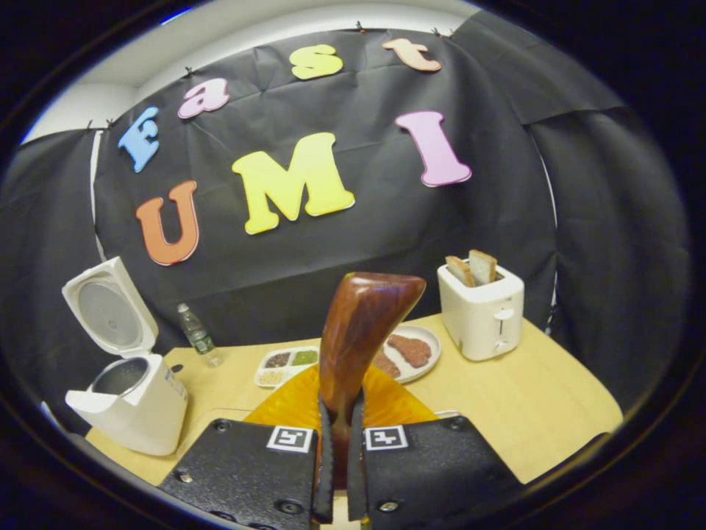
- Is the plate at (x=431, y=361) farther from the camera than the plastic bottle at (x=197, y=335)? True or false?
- false
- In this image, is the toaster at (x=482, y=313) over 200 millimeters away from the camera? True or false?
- true
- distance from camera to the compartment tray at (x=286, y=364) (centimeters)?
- Approximately 52.9 centimeters.
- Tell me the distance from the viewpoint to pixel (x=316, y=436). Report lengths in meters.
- Depth: 0.061 meters.
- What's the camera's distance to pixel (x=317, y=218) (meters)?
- Roughly 0.687 meters from the viewpoint.
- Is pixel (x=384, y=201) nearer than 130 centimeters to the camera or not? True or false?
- true
